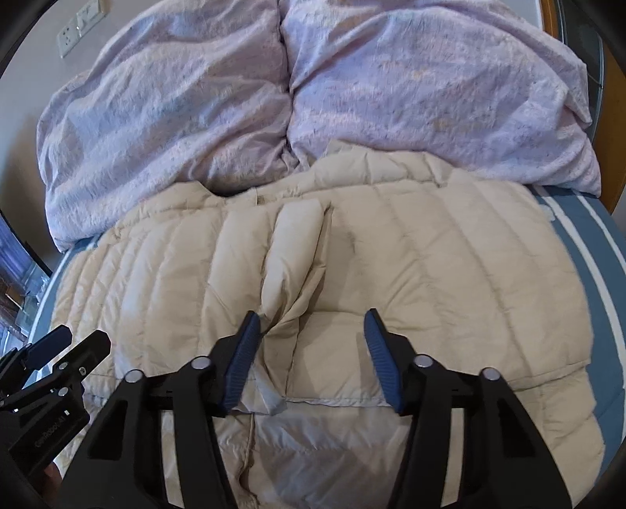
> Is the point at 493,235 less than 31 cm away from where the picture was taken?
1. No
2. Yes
2
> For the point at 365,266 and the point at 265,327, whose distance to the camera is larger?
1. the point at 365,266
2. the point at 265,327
1
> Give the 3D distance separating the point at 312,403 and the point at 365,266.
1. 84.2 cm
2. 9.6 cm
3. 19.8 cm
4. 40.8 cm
2
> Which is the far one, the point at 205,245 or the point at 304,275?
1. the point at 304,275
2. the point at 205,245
2
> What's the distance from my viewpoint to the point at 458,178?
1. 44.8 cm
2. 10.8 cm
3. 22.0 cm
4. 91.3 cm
3
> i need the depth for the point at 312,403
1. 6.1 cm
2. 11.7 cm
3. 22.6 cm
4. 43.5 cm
2
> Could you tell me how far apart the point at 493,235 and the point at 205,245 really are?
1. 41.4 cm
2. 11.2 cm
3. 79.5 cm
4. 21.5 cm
4
